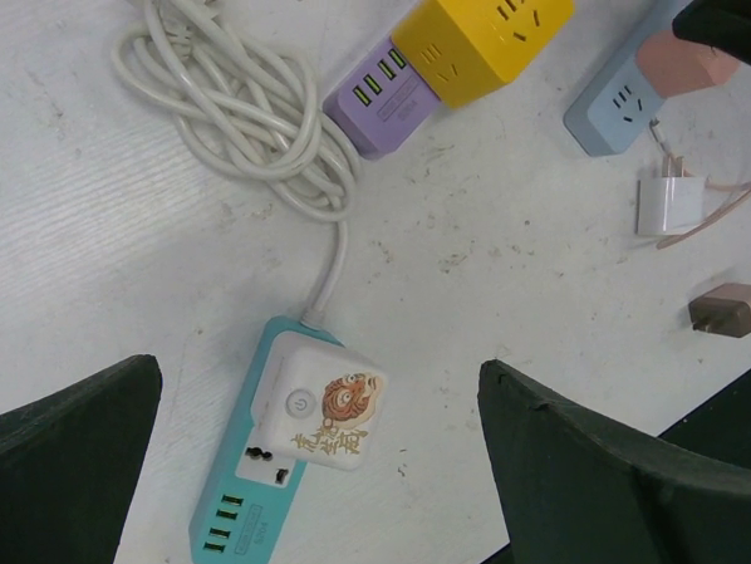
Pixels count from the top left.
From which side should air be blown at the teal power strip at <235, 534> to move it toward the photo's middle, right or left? left
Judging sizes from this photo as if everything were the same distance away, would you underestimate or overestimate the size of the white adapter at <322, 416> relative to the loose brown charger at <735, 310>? overestimate
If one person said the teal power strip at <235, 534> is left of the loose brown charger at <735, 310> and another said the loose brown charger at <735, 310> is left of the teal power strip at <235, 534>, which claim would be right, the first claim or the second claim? the first claim
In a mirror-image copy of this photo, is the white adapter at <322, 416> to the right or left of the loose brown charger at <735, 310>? right
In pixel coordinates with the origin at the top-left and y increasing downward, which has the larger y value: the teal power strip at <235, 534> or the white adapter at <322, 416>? the teal power strip
